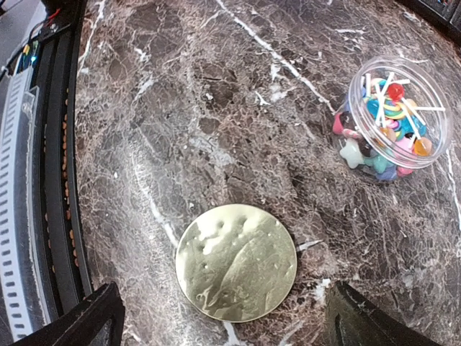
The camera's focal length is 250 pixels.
### Is it wrong to say that the round gold metal lid sits right of the jar from the camera's point of view?
Yes

### Reading the photo row by row from the top, which of the jar or the round gold metal lid would you reach first?
The jar

### Is the x-value of the jar larger than that of the round gold metal lid in the image?
Yes

### Going from the top of the image toward the bottom, which do you get to later: the round gold metal lid or the jar?
The round gold metal lid

